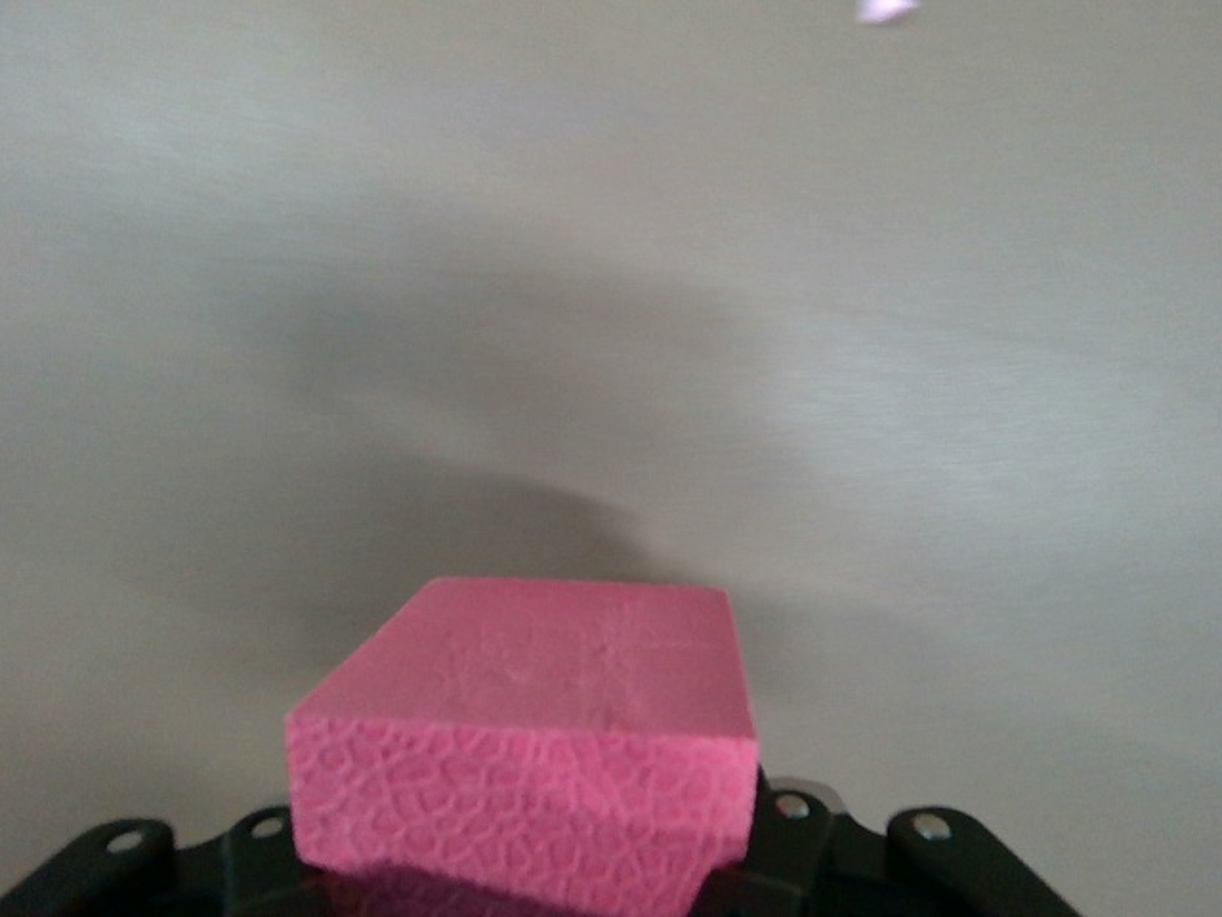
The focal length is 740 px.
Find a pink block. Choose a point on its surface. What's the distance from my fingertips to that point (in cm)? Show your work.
Where the fingertips would meet: pixel (566, 730), depth: about 16.4 cm
Pink block: pixel (531, 740), depth: about 9.0 cm
Forward = object depth - fingertip depth = 9.0 - 16.4 = -7.4 cm
Right of the fingertips: about 0.1 cm
Down from the fingertips: about -2.6 cm
Total distance = sqrt(forward^2 + right^2 + down^2) = sqrt((-7.4)^2 + 0.1^2 + (-2.6)^2) = 7.8 cm
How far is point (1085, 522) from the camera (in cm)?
19.6
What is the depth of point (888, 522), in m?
0.200
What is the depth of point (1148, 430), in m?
0.192
